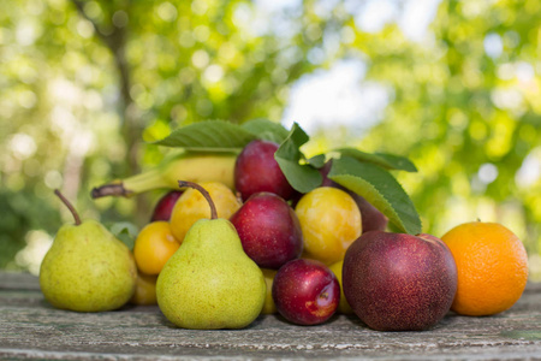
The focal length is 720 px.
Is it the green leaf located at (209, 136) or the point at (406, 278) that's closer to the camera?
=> That would be the point at (406, 278).
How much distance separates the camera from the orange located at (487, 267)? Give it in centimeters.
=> Around 54.0cm.
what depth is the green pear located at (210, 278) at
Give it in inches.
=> Close to 19.3in.
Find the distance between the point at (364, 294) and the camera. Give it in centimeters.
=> About 49.8cm from the camera.
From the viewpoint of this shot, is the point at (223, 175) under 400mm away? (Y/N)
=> N.
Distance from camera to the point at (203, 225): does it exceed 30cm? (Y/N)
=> Y.
